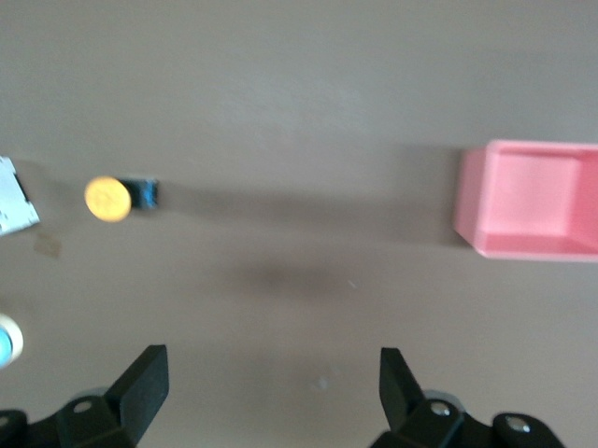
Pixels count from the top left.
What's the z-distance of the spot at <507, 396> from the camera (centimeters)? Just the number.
45.9

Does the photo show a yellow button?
Yep.

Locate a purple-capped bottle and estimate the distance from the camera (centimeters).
Not in view.

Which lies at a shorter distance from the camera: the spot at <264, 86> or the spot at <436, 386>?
spot at <264, 86>

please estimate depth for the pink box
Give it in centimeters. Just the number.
40.9

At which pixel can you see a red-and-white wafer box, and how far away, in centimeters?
Not in the image.

